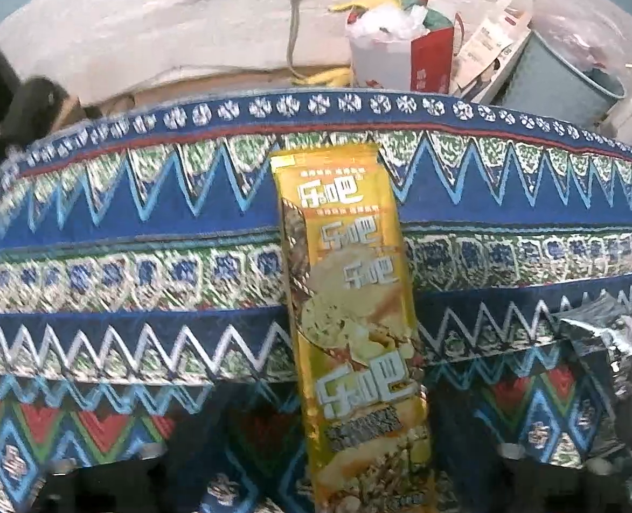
Prompt: Point <491, 337> and point <498, 402>: distance, in centimeters? Just the number.
Response: 3.0

Prompt: Point <569, 420> and point <310, 262>: distance, in centimeters? Just the number.
Response: 14.9

Prompt: Point <90, 250> and point <498, 364>: distance, in centimeters? Just the number.
Response: 19.1

Prompt: How much farther than point <498, 402> is point <192, 160> from the camera, in centimeters? Just the number.
Response: 2.2

Prompt: For my depth test, please say which of point <310, 262> and point <498, 364> is the farther object.
Response: point <498, 364>

